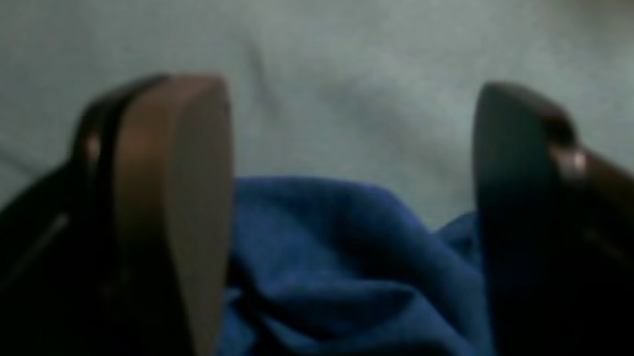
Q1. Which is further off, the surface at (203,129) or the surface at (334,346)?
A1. the surface at (334,346)

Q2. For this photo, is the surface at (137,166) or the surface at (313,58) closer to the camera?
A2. the surface at (137,166)

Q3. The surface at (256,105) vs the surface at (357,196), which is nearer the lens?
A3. the surface at (357,196)

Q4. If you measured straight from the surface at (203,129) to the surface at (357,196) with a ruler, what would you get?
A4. 94 millimetres

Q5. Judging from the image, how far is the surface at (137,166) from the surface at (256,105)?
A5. 162 millimetres

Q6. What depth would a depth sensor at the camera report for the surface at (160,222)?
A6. 82 millimetres

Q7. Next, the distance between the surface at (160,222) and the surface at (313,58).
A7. 171 millimetres

